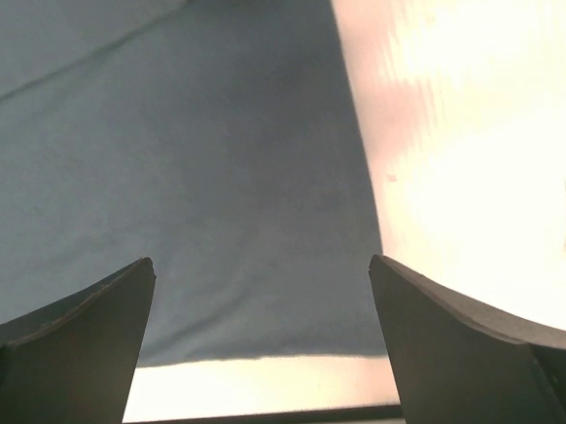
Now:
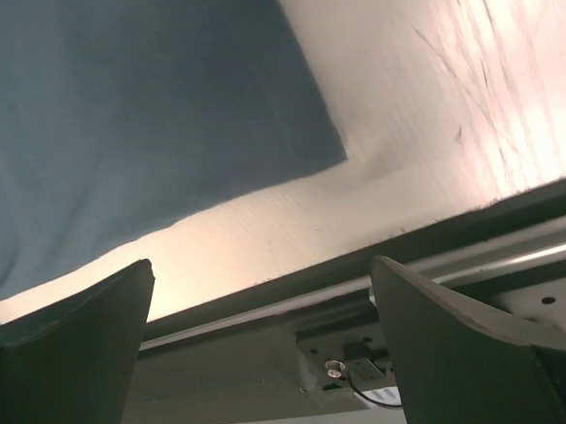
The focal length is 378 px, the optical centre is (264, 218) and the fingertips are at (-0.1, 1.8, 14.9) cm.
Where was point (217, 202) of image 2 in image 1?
[301, 354]
